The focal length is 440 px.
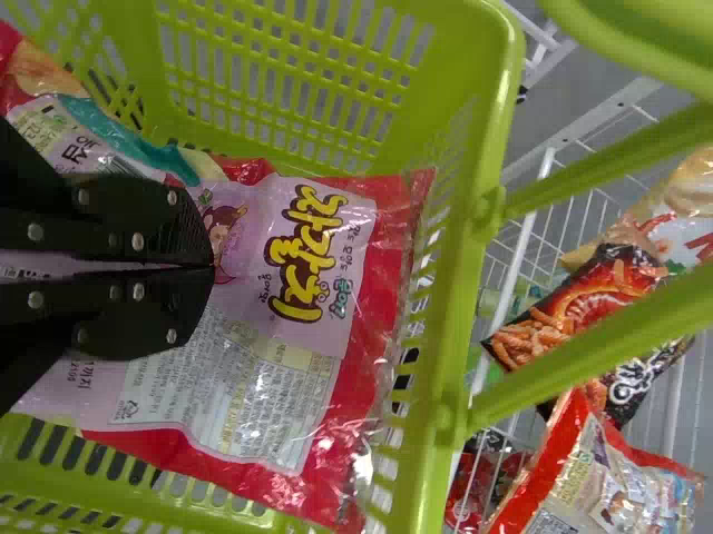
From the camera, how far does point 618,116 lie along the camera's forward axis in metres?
0.484

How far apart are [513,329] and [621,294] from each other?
0.352 ft

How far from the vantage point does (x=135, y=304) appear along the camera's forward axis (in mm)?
127

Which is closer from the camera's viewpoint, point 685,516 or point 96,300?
point 96,300

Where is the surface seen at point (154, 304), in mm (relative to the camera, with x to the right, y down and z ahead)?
(-64, 12, 134)

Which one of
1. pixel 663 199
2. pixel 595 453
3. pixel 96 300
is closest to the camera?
pixel 96 300

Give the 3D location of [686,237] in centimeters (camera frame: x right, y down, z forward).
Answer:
(33.4, -2.8, 44.7)

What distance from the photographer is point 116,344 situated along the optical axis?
12.1 centimetres

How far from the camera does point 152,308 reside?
0.133 meters

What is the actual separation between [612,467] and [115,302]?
0.414 metres

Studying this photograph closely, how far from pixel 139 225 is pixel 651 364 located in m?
0.463

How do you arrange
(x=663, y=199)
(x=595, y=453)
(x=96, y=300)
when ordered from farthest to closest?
(x=663, y=199) → (x=595, y=453) → (x=96, y=300)

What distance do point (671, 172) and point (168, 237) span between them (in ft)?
1.677

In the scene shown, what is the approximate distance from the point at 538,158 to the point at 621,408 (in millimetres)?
302

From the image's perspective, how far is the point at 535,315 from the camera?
418 mm

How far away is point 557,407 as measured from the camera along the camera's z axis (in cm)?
37.8

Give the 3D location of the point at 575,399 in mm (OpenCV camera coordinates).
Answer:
(185, 118, 378)

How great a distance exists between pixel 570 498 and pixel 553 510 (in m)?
0.017

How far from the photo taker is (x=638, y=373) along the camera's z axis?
0.414 metres

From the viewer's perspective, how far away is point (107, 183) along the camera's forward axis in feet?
0.383

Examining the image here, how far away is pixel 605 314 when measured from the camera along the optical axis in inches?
16.04

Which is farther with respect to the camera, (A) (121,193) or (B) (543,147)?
(B) (543,147)

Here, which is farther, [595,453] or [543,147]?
[543,147]
